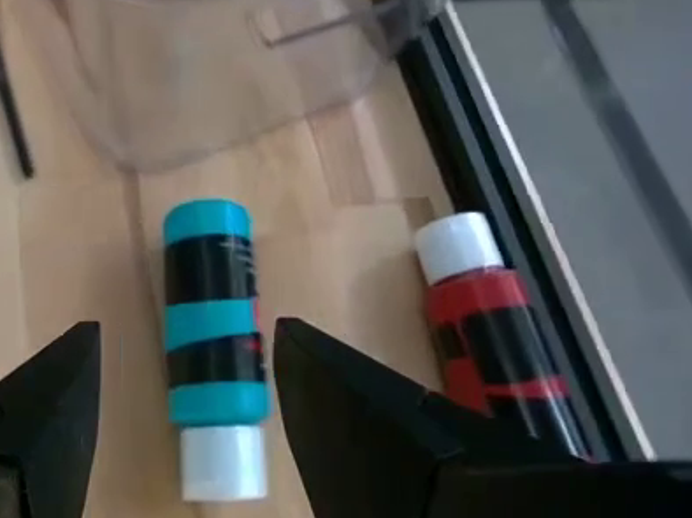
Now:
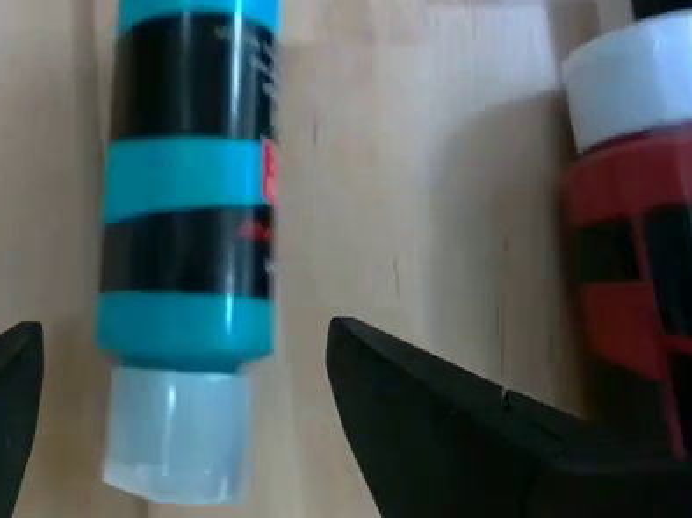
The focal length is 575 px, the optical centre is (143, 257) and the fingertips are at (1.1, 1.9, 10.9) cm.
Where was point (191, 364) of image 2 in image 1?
[226, 422]
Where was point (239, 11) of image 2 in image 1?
[231, 232]
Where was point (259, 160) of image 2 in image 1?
[250, 309]
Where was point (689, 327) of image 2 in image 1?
[494, 379]
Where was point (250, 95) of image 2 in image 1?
[241, 275]
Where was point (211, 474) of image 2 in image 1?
[244, 482]
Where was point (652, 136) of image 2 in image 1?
[462, 276]
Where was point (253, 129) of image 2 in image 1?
[245, 292]
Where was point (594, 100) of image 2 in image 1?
[431, 258]
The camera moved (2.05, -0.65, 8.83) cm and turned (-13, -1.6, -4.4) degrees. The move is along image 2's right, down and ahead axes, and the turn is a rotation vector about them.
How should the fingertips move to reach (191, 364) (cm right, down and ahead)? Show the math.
In image 1: (226, 422)
Lens distortion: small
Corrected for the turn = (226, 422) rotated by (13, 1.6, 4.4) degrees = (231, 294)
Shift in y = 294 - 364 = -70 px
Pixels from centre = 294 - 257 = 37 px
Depth = (focal length * move down - pixels from centre * move ahead) / shift = (575 * (-0.65) - 37 * 8.83) / (-70) = (-373.75 - 326.71) / (-70) = -700.46 / (-70) = 10.0 cm
Right of the camera = (x - centre x) * depth / focal length = (191 - 143) * 10.0 / 575 = 0.8 cm
Down from the camera = (y - centre y) * depth / focal length = (364 - 257) * 10.0 / 575 = 1.9 cm
Offset = (right, down, depth) - fingertips = (0.8, 1.9, 10.0) - (1.1, 1.9, 10.9) = (-0.3, 0.0, -0.9) cm
Would closing now pinch that exact spot? yes
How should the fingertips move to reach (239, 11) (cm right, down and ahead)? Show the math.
In image 1: (231, 232)
Lens distortion: small
Corrected for the turn = (231, 232) rotated by (13, 1.6, 4.4) degrees = (258, 105)
Shift in y = 105 - 11 = 94 px
Pixels from centre = 105 - 257 = -152 px
Depth = (focal length * move down - pixels from centre * move ahead) / shift = (575 * (-0.65) - (-152) * 8.83) / 94 = (-373.75 - (-1342.16)) / 94 = 968.41 / 94 = 10.3 cm
Right of the camera = (x - centre x) * depth / focal length = (239 - 143) * 10.3 / 575 = 1.7 cm
Down from the camera = (y - centre y) * depth / focal length = (11 - 257) * 10.3 / 575 = -4.4 cm
Offset = (right, down, depth) - fingertips = (1.7, -4.4, 10.3) - (1.1, 1.9, 10.9) = (0.6, -6.3, -0.6) cm
Would closing now pinch that exact spot? no
